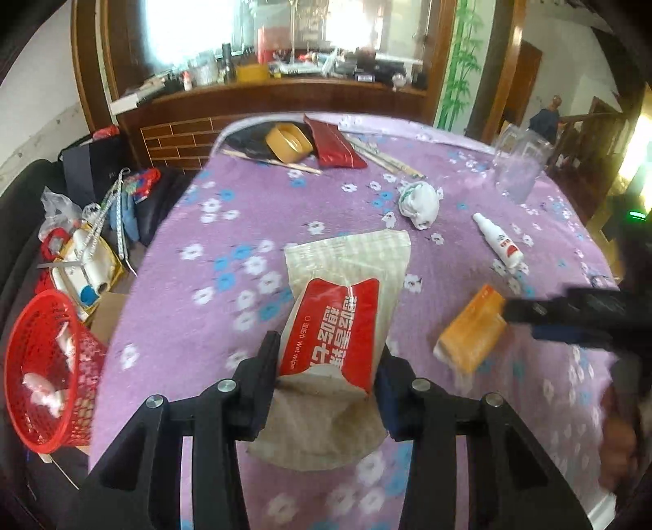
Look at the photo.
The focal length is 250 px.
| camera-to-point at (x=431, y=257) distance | 27.9 cm |
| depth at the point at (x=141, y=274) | 24.1 cm |
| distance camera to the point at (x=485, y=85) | 57.8 cm |
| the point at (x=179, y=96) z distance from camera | 58.9 cm |
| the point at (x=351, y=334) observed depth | 10.3 cm |
